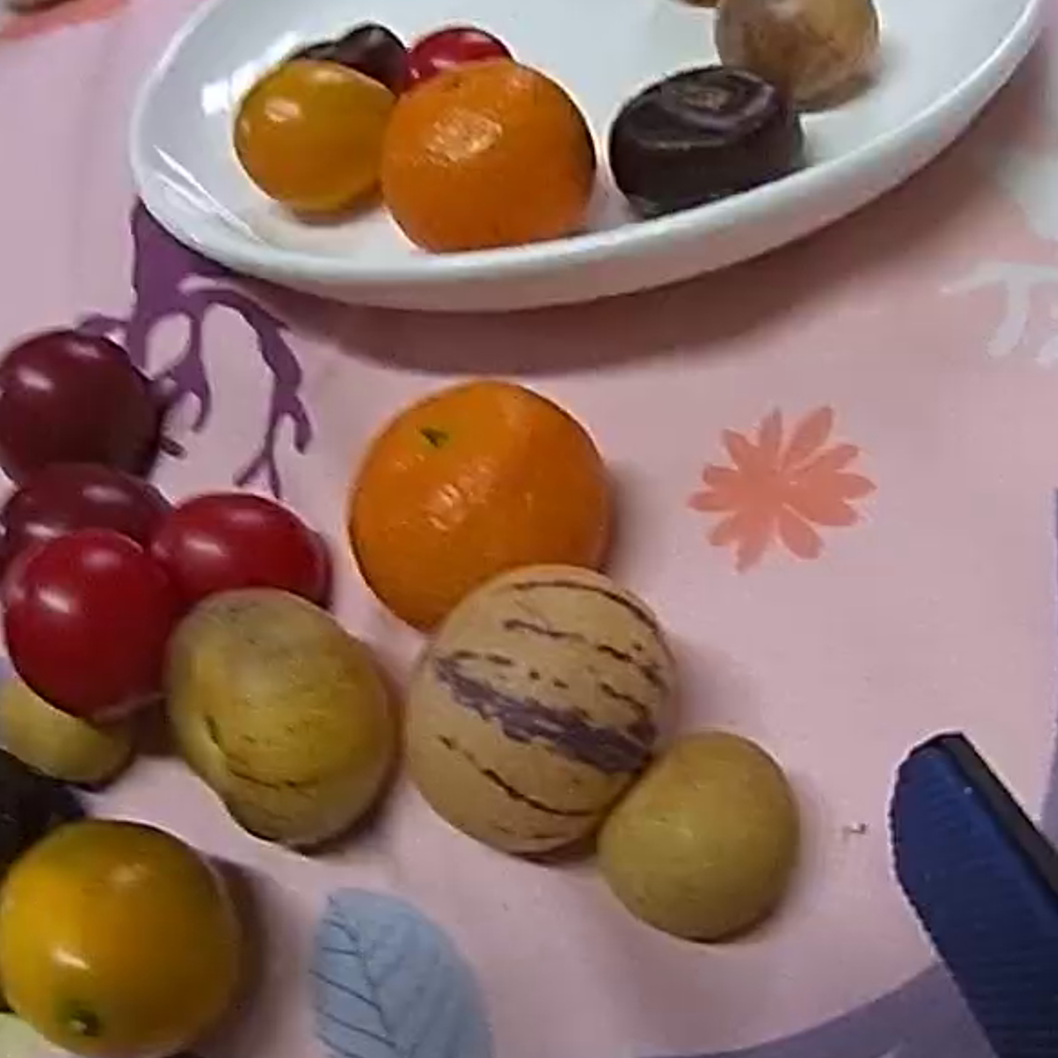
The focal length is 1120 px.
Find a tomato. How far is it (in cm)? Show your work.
Location: (91, 611)
Edges: (64, 709), (110, 529)
Size in the image = sqrt((110 - 64)**2 + (709 - 529)**2) = 186 px
Physical size ~ 3.1 cm
Distance = focal length * physical size / size in the image = 1120 * 3.1 / 186 = 18.7 cm
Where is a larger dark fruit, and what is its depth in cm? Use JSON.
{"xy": [708, 135], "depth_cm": 21.7}
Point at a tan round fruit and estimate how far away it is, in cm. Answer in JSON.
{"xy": [698, 840], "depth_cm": 13.5}
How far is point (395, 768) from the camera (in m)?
0.180
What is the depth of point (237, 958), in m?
0.152
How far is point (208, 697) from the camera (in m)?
0.164
